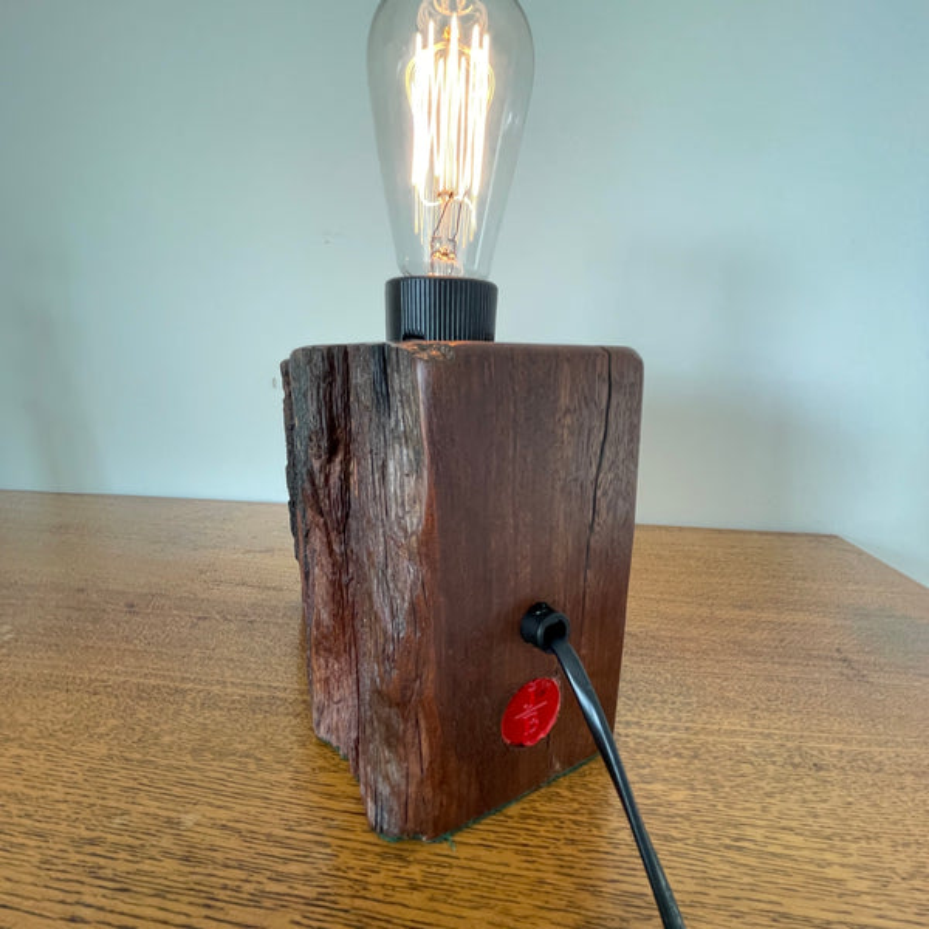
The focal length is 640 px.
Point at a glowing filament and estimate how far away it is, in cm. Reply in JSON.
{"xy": [448, 137], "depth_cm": 26.2}
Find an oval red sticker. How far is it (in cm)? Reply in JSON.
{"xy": [531, 713], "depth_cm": 19.9}
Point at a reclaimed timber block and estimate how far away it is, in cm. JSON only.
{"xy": [454, 556], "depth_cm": 17.3}
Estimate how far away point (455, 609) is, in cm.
17.7
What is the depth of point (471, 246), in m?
0.28
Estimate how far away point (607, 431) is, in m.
0.20
